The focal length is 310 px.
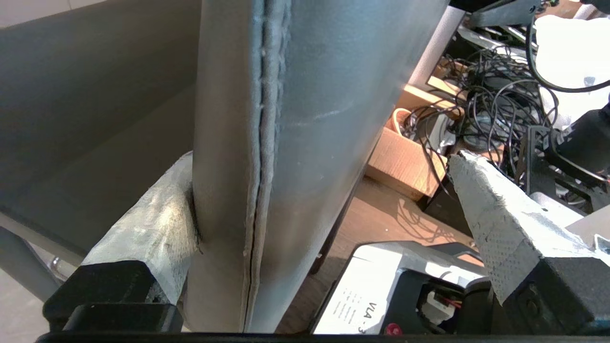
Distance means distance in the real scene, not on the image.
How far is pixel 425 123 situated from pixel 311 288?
1.962 ft

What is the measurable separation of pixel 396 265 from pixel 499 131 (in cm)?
52.2

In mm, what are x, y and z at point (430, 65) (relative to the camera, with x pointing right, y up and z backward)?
(413, 373, -1039)

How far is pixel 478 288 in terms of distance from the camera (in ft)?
1.554

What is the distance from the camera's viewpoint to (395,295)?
0.575 m

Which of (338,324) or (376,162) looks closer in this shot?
(338,324)

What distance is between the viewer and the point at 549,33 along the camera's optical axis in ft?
2.955

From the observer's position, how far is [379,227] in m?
0.981

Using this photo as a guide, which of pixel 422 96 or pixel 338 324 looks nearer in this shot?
pixel 338 324

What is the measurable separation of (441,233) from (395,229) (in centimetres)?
15.6

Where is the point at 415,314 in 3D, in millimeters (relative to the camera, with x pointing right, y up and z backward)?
(197, -253, -563)

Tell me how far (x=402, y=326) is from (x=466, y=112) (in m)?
0.649

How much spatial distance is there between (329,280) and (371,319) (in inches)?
12.05

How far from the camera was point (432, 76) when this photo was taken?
41.18 inches

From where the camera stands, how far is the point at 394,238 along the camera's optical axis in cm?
96.3

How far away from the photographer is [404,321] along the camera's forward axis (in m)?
0.548

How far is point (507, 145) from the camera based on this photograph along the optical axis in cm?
81.7

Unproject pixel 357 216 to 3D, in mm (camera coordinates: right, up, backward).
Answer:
(160, -129, -990)

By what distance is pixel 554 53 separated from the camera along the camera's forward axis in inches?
35.02

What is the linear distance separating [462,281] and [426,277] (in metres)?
0.079
